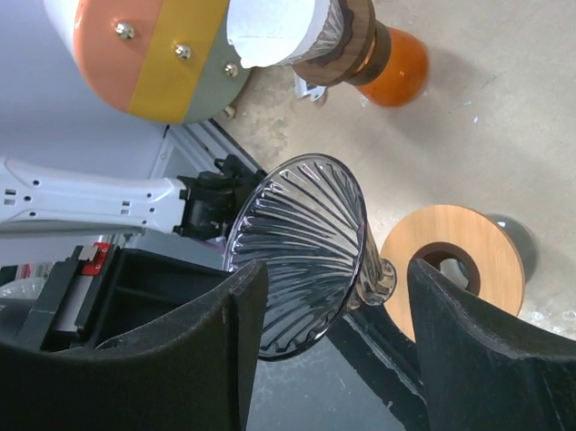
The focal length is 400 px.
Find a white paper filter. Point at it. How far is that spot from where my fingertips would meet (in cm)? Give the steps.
Where the fingertips would meet: at (336, 264), depth ~ 15.0 cm
White paper filter: at (283, 32), depth ~ 30.7 cm
Ahead = object depth - fingertip depth = 30.7 - 15.0 = 15.7 cm
Right of the fingertips ~ -4.3 cm
Down from the fingertips ~ -16.5 cm
Distance = sqrt(ahead**2 + right**2 + down**2) = sqrt(15.7**2 + (-4.3)**2 + (-16.5)**2) = 23.2 cm
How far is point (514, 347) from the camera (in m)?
0.066
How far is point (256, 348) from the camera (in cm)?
12.8
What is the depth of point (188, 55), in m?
0.527
